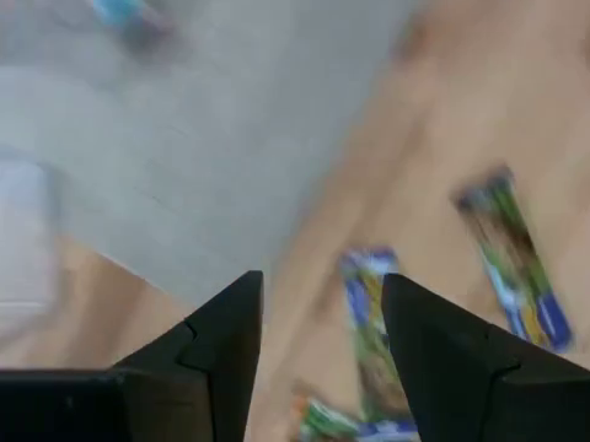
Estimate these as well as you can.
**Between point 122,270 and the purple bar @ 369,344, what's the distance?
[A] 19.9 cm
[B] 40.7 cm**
A

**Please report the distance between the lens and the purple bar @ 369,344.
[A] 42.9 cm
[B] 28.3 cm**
B

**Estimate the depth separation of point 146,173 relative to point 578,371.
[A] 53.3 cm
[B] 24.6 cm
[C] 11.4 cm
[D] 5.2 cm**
B

